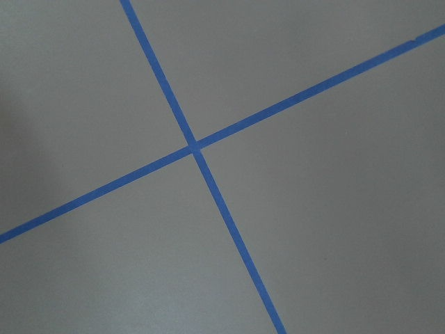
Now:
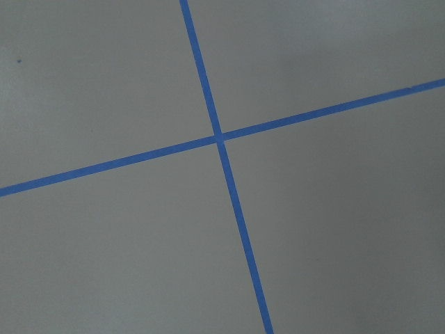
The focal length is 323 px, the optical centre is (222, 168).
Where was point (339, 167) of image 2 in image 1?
[337, 154]
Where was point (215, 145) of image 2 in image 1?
[191, 155]
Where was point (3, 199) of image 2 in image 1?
out of view
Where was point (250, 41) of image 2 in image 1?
[208, 27]
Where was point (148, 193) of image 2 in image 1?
[132, 218]
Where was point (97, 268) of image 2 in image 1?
[100, 300]
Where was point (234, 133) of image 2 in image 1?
[210, 138]
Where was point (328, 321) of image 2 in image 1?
[347, 320]
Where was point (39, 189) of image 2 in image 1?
[26, 233]
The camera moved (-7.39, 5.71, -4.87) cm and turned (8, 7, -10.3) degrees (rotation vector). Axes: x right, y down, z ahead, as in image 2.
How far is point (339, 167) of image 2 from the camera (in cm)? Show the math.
Match in image 1: (337, 154)
Lens distortion: small
Without the rotation = (337, 154) rotated by (-8, -7, 10.3) degrees = (292, 216)
Parallax in y = 216 - 167 = 49 px
Pixels from centre = 216 - 168 = 48 px
Depth = (focal length * move down - pixels from centre * move ahead) / parallax = (323 * 5.71 - 48 * (-4.87)) / 49 = (1844.33 - (-233.76)) / 49 = 2078.09 / 49 = 42.4 cm
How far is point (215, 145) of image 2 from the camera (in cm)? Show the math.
Match in image 1: (191, 155)
Lens distortion: small
Without the rotation = (191, 155) rotated by (-8, -7, 10.3) degrees = (149, 191)
Parallax in x = 149 - 215 = -66 px
Pixels from centre = 149 - 222 = -73 px
Depth = (focal length * move right - pixels from centre * move ahead) / parallax = (323 * (-7.39) - (-73) * (-4.87)) / (-66) = (-2386.97 - 355.51) / (-66) = -2742.48 / (-66) = 41.6 cm
